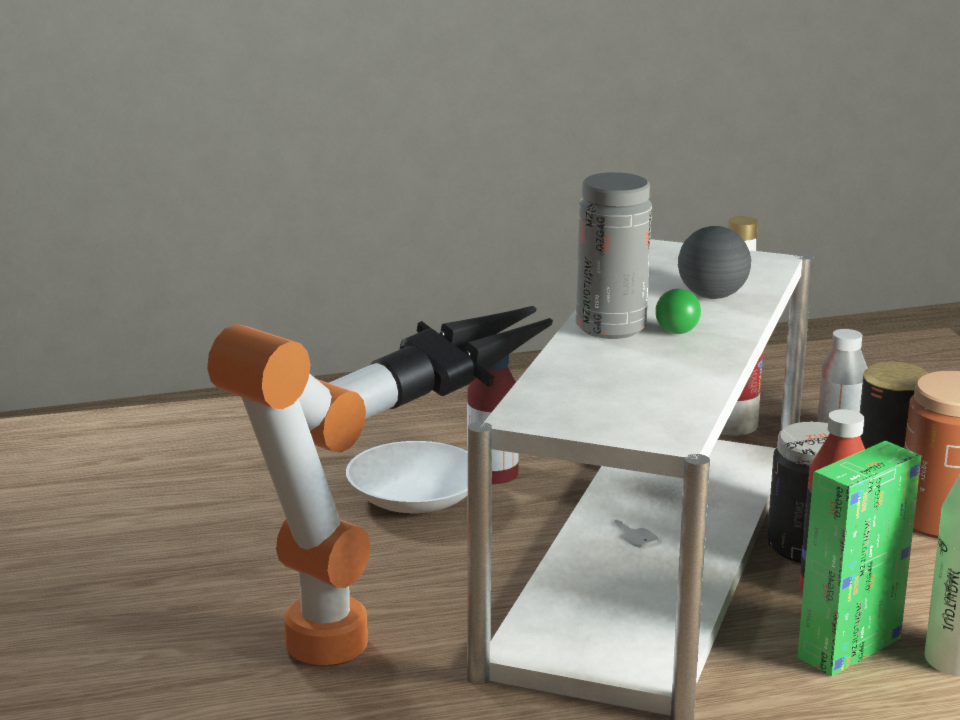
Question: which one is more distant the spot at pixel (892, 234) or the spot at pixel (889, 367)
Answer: The spot at pixel (892, 234)

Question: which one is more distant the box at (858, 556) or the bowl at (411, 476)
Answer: The bowl

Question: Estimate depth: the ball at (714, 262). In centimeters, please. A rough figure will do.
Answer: 159 centimetres

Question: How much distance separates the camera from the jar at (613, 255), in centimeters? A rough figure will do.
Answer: 151 centimetres

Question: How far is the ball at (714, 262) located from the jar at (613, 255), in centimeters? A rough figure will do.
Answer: 13 centimetres

